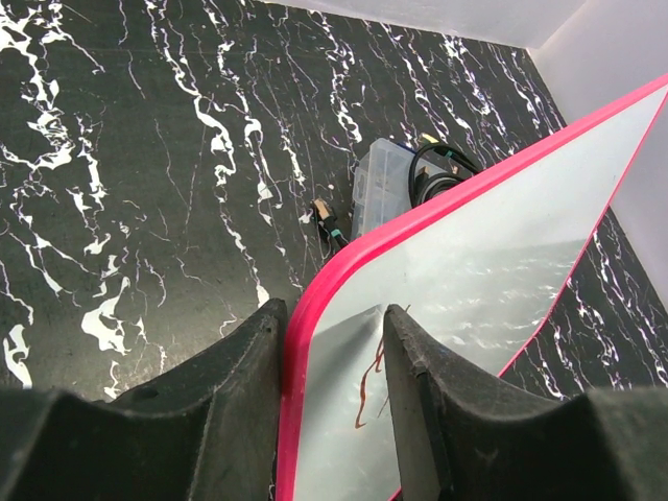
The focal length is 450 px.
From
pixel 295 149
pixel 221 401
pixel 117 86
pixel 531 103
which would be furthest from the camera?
pixel 531 103

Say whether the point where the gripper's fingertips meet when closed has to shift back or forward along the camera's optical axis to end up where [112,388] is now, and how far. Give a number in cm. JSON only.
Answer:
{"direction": "forward", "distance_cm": 16.1}

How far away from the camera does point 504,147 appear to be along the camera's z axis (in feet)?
2.307

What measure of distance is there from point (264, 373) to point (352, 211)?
393 mm

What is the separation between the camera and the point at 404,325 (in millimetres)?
115

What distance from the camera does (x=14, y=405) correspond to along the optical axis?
1.31 inches

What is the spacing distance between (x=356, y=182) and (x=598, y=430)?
47.5 cm

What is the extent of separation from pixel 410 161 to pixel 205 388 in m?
0.441

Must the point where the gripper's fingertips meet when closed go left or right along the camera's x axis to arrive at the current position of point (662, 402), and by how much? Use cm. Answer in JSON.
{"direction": "right", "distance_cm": 2.5}

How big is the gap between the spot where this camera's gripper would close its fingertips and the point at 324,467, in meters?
0.084

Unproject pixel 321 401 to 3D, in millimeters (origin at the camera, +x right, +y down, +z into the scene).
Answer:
(-4, 53, 157)

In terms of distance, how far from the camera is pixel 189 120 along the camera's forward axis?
0.426 m

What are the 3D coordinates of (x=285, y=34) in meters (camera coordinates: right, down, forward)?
(-0.058, -0.259, 0.543)

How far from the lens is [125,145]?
1.263 feet

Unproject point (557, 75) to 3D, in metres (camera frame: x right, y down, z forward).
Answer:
(0.447, -0.348, 0.889)

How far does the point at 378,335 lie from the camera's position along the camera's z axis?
16.6cm

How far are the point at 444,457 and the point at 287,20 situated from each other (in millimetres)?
587

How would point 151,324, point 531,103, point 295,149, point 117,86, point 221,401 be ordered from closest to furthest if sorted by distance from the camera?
point 221,401, point 151,324, point 117,86, point 295,149, point 531,103

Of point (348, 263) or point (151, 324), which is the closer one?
point (348, 263)

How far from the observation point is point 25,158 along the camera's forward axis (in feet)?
1.116

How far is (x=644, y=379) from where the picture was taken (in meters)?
0.651

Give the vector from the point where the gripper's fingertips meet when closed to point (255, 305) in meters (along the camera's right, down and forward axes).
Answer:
(-0.067, 0.028, 0.240)

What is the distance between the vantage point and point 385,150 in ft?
1.594

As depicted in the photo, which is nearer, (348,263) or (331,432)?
(348,263)

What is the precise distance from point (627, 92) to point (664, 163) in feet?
0.470

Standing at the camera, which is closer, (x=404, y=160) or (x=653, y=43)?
(x=404, y=160)

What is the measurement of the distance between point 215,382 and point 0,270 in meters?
0.303
